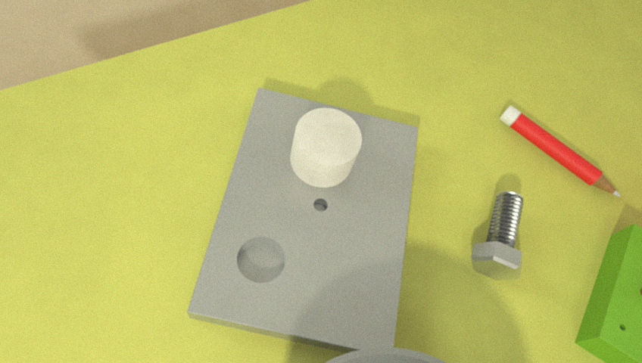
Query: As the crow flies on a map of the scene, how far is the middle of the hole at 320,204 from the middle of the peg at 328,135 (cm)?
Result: 3.6 centimeters.
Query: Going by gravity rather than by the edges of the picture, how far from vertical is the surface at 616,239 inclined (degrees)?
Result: 0 deg.
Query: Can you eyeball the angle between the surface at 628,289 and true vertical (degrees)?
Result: 90 deg.
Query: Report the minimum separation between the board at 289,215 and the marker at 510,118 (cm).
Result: 8.3 centimeters.
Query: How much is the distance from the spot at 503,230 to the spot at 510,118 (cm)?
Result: 11.1 centimeters.
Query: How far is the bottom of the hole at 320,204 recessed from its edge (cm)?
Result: 1.0 centimeters.
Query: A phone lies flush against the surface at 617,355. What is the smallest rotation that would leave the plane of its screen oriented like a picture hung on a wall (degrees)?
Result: 0 deg.
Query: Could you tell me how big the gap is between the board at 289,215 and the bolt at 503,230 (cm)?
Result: 4.8 centimeters.
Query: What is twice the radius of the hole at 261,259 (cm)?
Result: 3.1 centimeters.
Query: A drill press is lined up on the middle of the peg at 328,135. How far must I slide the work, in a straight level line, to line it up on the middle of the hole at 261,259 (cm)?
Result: 8.5 centimeters.
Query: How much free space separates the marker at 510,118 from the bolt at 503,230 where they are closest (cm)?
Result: 6.5 centimeters.
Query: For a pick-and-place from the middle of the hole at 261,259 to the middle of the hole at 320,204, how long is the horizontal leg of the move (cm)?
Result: 5.5 centimeters.
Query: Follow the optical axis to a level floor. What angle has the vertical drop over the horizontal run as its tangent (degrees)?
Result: 62 deg.
